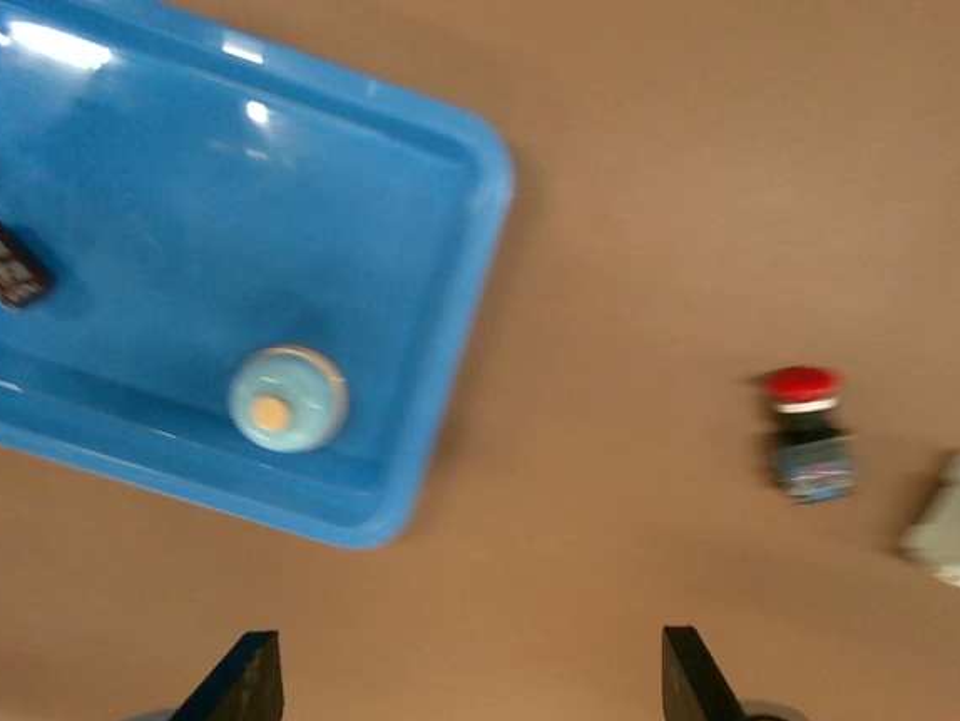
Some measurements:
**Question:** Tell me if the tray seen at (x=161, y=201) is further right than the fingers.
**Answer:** Nope.

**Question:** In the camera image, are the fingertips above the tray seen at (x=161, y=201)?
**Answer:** Nope.

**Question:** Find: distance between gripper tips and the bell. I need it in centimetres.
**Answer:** I estimate 23.9 cm.

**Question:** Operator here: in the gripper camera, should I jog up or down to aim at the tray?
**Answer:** In the picture, up.

